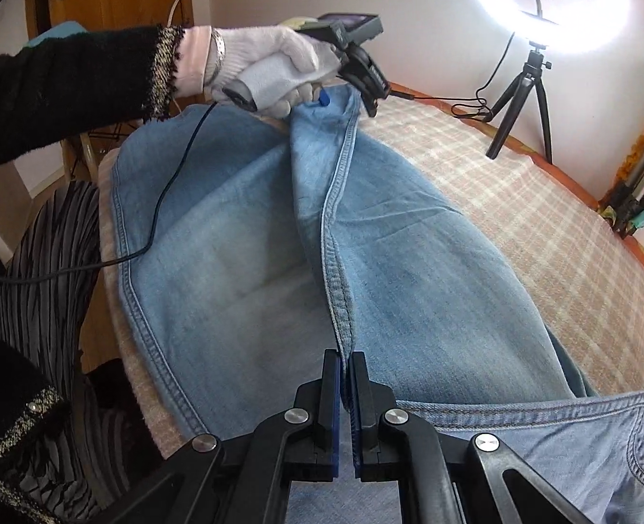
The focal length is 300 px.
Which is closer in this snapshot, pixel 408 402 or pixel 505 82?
pixel 408 402

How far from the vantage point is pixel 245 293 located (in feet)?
0.675

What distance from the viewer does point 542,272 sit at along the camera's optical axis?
0.220 m

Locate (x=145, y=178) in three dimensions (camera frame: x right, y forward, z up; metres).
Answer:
(-0.226, 0.317, 0.108)

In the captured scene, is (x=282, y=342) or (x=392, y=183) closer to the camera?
(x=282, y=342)

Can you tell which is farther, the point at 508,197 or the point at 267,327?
the point at 508,197

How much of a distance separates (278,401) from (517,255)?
0.237m

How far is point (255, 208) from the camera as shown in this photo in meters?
0.255

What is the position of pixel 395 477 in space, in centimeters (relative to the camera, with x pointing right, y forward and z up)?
(1.9, 6.1, -5.7)

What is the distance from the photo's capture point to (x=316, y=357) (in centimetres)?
17.3

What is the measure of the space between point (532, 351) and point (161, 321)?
0.258 meters

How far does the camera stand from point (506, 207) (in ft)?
0.898

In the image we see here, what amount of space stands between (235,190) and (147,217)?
10.5cm

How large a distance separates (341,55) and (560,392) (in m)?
0.334

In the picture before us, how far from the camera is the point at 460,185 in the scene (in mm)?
291

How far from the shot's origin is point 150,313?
0.198 metres

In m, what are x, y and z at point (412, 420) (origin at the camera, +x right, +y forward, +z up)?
(0.025, 0.070, -0.044)

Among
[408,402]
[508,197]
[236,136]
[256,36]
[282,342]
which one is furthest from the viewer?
[236,136]

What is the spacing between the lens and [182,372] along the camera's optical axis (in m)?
0.170

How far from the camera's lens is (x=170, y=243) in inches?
9.42

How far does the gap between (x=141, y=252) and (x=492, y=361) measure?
289mm

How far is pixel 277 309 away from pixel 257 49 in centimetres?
23.2

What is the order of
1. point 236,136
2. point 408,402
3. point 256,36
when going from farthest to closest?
point 236,136
point 256,36
point 408,402
